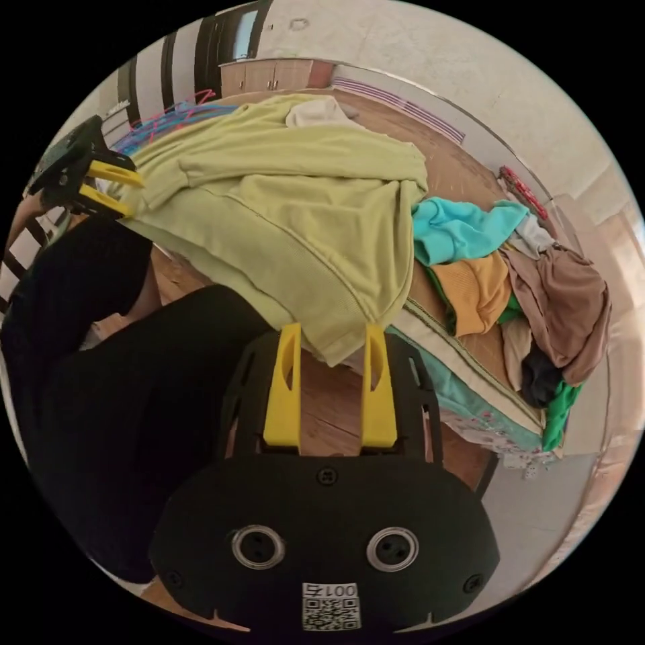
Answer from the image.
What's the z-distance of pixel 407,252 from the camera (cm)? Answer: 21.3cm.
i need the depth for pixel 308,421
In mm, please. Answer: 728mm.
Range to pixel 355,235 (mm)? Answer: 200mm.
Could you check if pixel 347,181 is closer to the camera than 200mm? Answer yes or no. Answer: No.
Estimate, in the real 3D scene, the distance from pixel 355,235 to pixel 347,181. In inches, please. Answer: 5.3in.
